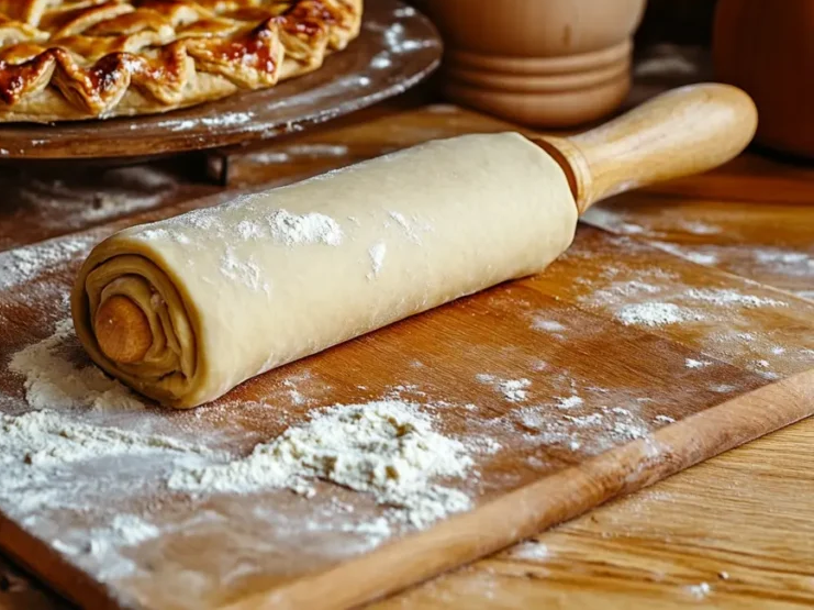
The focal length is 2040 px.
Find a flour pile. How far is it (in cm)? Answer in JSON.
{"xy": [353, 461], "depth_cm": 72.8}
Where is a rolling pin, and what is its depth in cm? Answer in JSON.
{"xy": [370, 242], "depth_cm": 80.1}
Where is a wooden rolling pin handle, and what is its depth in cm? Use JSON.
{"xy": [657, 142], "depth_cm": 92.0}
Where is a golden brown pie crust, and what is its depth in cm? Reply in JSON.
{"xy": [33, 14], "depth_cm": 98.6}
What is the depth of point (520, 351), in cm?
81.5
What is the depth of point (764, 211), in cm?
100.0
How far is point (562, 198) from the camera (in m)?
0.869
